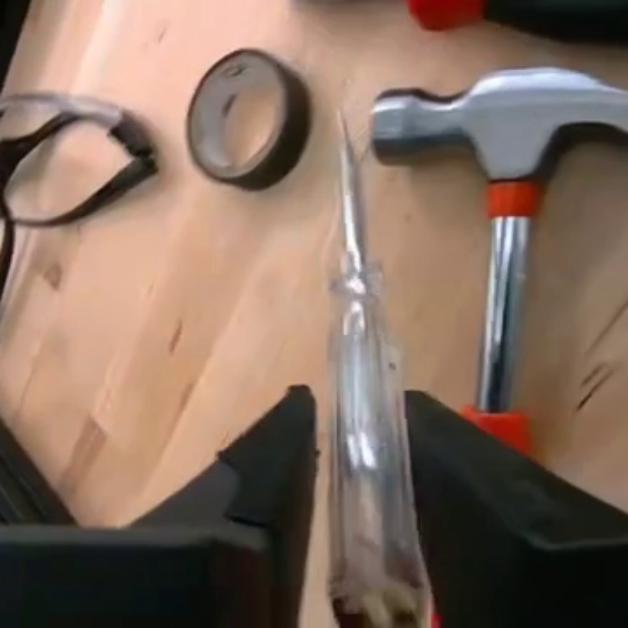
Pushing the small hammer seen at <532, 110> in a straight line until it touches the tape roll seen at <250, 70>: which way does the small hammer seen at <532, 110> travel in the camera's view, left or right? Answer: left
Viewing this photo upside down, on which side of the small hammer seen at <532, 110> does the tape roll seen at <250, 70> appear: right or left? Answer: right
